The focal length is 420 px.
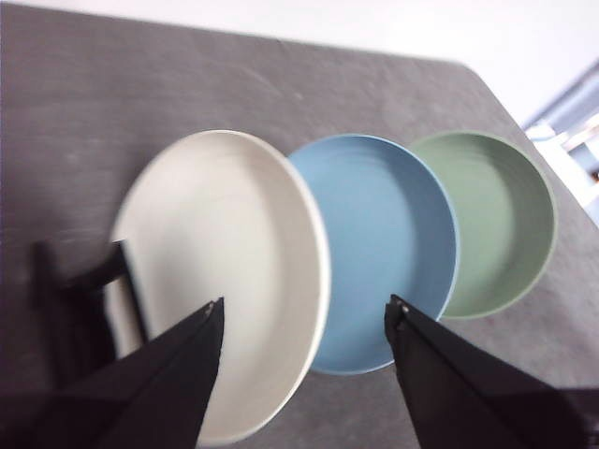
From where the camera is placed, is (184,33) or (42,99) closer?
(42,99)

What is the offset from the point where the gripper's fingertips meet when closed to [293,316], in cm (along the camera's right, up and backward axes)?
(-0.8, -2.8, -12.0)

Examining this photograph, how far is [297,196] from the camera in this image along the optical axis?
0.836 feet

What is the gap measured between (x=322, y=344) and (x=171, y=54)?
1.407 feet

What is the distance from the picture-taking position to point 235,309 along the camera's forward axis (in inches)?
11.52

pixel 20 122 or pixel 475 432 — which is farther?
pixel 20 122

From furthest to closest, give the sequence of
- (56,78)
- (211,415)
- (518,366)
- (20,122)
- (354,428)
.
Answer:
1. (518,366)
2. (56,78)
3. (20,122)
4. (354,428)
5. (211,415)

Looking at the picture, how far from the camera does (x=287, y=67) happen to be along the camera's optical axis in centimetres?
66.5

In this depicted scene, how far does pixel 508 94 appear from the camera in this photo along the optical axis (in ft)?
3.66

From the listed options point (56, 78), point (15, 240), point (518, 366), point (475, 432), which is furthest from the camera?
point (518, 366)

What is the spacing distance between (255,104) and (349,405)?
397mm

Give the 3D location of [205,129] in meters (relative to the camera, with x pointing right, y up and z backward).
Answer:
(-0.122, 0.116, -0.513)

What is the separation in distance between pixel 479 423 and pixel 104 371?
0.07 m

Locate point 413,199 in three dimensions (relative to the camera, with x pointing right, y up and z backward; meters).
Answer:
(0.087, 0.021, -0.347)

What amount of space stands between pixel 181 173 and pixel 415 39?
689 millimetres

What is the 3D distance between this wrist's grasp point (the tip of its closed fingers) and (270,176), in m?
0.15

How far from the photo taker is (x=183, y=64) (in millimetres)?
562

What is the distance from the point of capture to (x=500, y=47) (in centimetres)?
94.7

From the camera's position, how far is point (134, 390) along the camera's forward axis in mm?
80

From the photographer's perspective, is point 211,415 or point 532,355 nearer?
point 211,415

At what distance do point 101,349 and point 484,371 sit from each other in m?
0.29

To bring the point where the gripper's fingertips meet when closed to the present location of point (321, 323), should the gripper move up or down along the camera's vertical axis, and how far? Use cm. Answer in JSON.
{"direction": "down", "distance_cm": 2.5}

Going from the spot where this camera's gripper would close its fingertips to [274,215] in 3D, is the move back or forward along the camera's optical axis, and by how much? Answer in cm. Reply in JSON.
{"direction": "forward", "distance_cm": 14.7}

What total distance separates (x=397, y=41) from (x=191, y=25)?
40.6 cm

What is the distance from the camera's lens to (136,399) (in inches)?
3.06

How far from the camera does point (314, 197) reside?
39.1 centimetres

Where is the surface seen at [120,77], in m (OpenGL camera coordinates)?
(-0.218, 0.173, -0.499)
